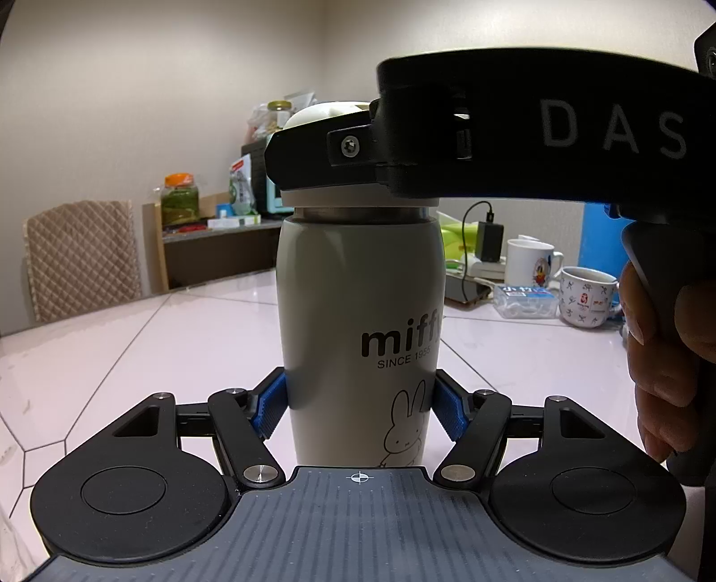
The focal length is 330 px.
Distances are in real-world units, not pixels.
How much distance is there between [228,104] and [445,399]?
1470 mm

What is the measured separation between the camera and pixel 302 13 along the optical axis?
123.4 cm

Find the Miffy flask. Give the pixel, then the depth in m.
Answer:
[358, 314], 0.103 m

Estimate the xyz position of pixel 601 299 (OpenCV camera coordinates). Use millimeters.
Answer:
(308, 5, 344)

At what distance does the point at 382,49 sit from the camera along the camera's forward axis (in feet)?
3.80

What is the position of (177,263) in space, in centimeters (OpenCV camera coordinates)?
(-66.6, -11.8, 110.8)

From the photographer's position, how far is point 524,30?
2.425ft

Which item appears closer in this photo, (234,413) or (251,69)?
(234,413)

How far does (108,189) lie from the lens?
94.3 centimetres

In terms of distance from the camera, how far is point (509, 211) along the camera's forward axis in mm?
988

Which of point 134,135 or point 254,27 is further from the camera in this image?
point 254,27

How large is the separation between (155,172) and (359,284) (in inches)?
51.92

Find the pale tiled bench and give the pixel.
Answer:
[157, 340]

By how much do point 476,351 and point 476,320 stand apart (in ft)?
0.29

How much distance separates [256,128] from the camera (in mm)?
1183

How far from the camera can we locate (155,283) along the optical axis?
110.5cm

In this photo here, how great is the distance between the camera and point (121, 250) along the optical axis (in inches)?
36.71

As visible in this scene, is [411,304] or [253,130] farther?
[253,130]

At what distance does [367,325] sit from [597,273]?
0.44 meters
